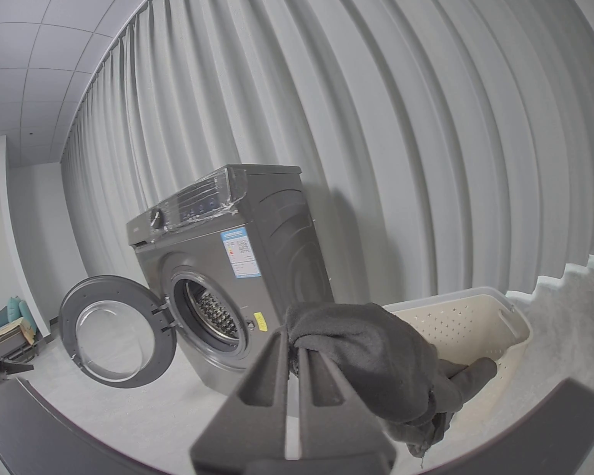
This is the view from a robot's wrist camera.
Could you check which is nearer to the camera, the surface at x=181, y=392 or the surface at x=175, y=256? surface at x=175, y=256
the depth at the surface at x=134, y=151 (metres)? Digits only. 1.173
What is the Euclidean distance between the surface at x=134, y=151 and the surface at x=175, y=256 (metres)? Digits only. 1.311
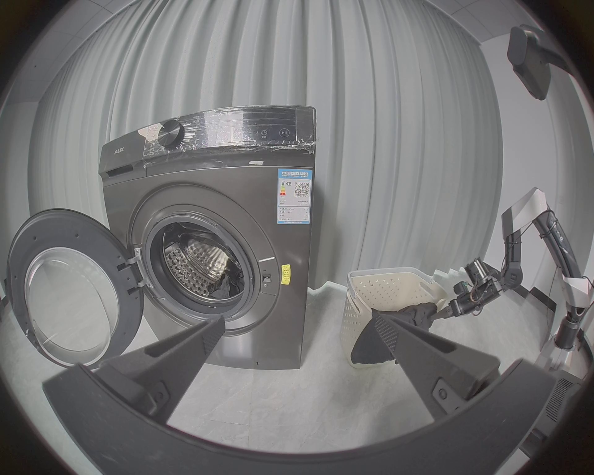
Could you check which is nearer to the camera, the surface at x=321, y=366 or the surface at x=230, y=162? surface at x=230, y=162
the depth at the surface at x=231, y=285 (metres)? Digits only. 0.576
What is the Euclidean distance between the surface at x=321, y=366 and the surface at x=215, y=251 (metres)? Digits only. 0.680
